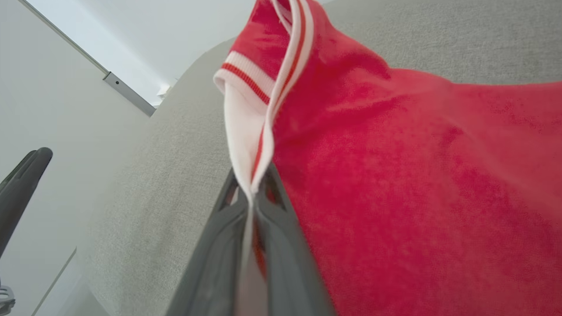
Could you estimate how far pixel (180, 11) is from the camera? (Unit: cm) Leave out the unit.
81.0

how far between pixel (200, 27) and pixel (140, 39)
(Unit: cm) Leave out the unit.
35.1

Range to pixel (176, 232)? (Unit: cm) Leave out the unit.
27.8

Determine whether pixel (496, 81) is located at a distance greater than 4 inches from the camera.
yes

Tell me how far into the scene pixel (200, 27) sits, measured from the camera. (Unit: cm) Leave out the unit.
83.3

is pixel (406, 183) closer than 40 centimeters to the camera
yes

